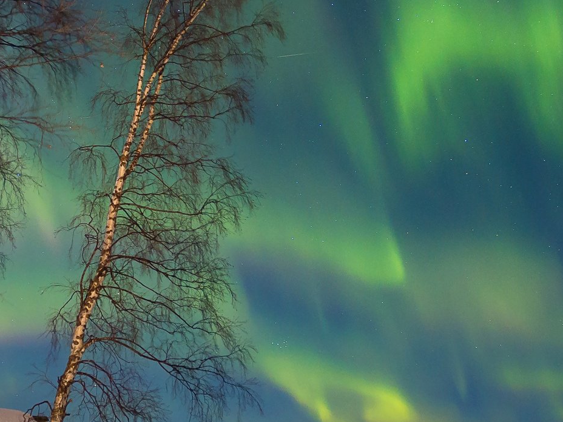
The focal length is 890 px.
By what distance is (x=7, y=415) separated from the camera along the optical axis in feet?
62.2

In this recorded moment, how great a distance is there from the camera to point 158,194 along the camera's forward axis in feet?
40.8

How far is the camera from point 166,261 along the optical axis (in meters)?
12.0

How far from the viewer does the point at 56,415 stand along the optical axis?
11763mm

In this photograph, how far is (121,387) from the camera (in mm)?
11387

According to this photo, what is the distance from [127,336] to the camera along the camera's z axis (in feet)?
38.4

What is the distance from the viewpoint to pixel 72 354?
11744mm

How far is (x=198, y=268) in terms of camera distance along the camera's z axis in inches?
472
